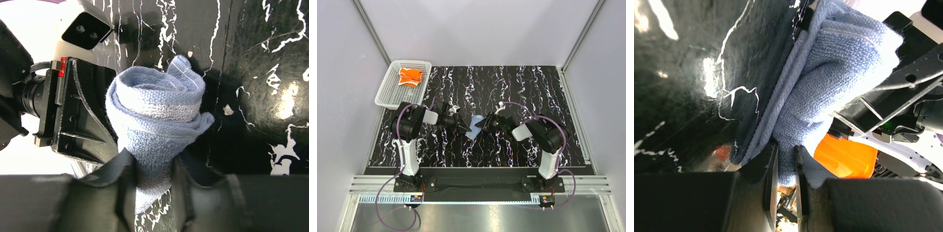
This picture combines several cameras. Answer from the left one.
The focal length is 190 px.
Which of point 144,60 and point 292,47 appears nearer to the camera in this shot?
point 292,47

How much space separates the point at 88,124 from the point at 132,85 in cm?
9.8

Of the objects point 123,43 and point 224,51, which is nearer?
point 224,51

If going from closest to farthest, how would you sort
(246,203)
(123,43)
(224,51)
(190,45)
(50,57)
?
(246,203) < (224,51) < (190,45) < (123,43) < (50,57)

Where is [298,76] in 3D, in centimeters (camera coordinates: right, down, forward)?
(6.2, -1.8, 8.1)

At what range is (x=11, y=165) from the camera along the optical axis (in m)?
0.631

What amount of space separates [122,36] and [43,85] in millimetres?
106

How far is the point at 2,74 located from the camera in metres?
0.202

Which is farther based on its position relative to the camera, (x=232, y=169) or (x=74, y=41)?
(x=74, y=41)

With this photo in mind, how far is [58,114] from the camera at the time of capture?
0.189m

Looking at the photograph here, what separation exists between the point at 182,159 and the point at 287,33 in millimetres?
76

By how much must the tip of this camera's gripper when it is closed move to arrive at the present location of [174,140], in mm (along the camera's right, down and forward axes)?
(11, -8, -50)

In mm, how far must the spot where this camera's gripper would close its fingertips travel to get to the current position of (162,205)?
83

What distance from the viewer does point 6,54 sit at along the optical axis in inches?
7.79

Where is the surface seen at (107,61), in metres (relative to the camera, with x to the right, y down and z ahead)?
(-0.070, -0.079, 0.266)

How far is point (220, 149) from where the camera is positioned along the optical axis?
0.122 meters

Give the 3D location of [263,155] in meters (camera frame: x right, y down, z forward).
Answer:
(0.056, 0.020, 0.099)

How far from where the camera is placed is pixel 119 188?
0.206 ft

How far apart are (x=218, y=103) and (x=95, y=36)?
16.3 centimetres

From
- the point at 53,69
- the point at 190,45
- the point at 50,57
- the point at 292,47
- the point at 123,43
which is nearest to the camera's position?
the point at 292,47

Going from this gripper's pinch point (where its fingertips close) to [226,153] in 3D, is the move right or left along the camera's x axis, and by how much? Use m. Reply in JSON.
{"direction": "right", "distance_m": 0.046}

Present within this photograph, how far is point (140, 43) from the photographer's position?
186mm

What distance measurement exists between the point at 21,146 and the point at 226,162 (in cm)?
71.9

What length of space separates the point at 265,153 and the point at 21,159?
76.5cm

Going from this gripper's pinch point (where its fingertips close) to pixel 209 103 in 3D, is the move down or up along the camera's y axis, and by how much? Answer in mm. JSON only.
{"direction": "up", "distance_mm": 29}

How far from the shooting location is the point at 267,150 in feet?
0.318

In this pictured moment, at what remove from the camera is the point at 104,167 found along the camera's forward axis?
0.292ft
